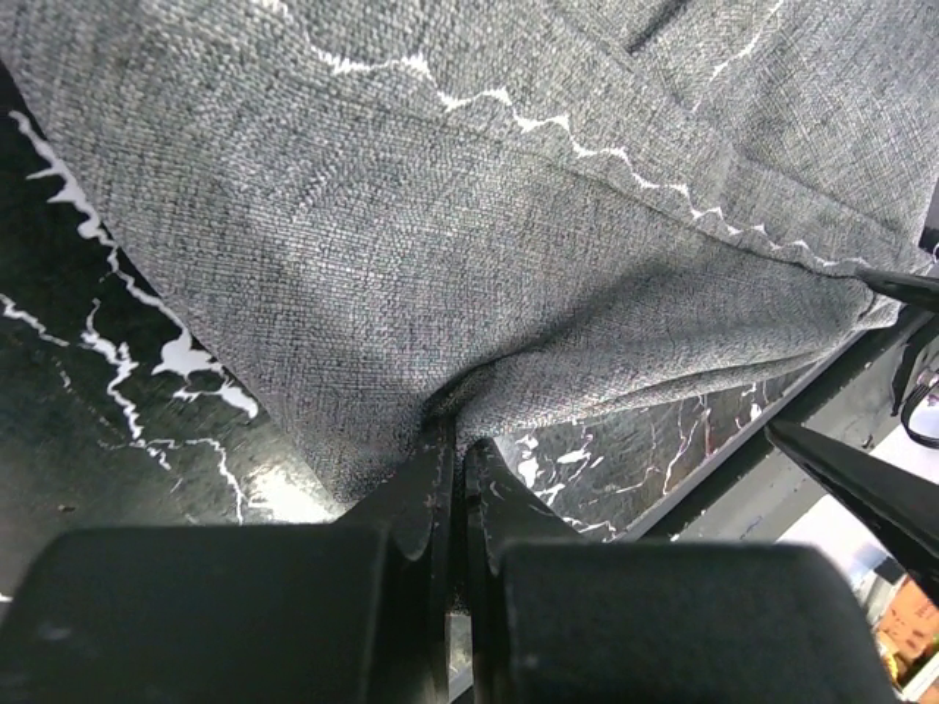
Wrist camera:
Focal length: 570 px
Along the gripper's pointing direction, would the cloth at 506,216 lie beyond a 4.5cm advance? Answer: No
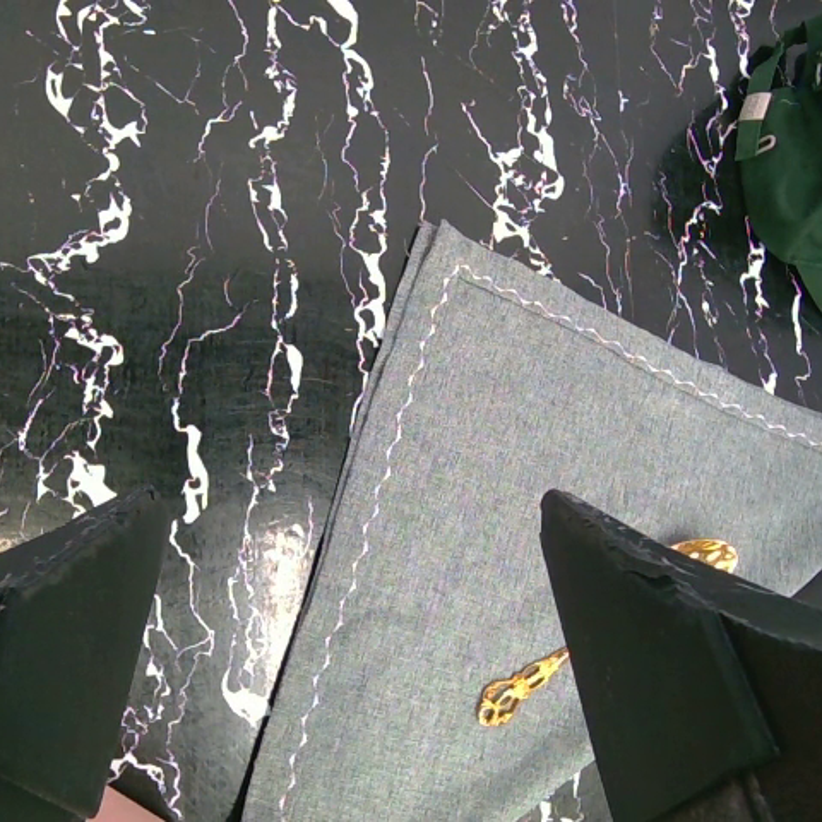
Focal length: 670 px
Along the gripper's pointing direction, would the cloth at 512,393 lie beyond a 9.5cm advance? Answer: Yes
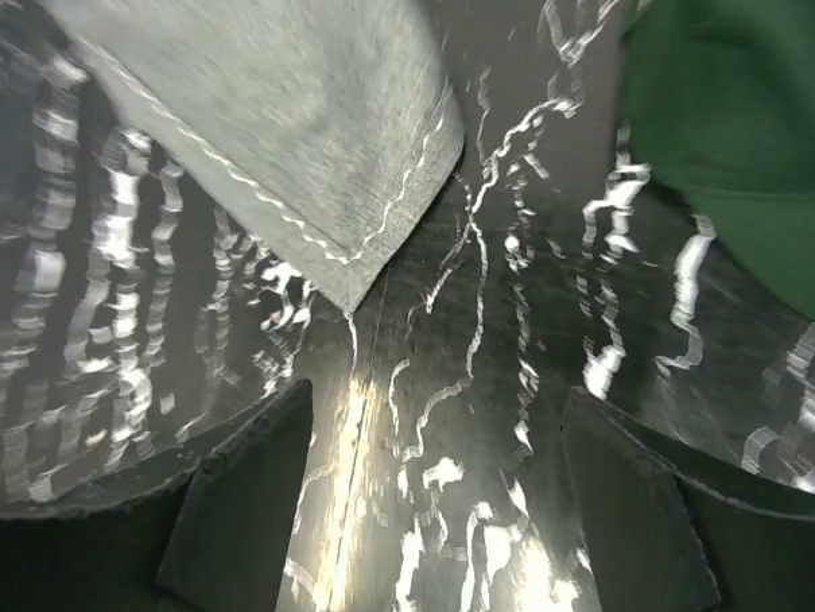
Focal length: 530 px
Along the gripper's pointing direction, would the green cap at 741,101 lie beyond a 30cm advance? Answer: No
